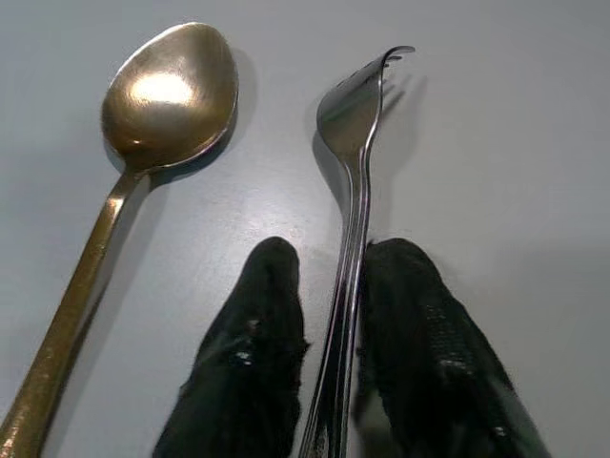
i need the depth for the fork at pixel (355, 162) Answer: Roughly 107 mm.
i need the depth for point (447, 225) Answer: Roughly 111 mm.
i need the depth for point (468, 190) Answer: Roughly 115 mm.
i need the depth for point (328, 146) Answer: Roughly 110 mm.
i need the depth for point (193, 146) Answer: Roughly 117 mm.
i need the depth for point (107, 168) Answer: Roughly 105 mm.
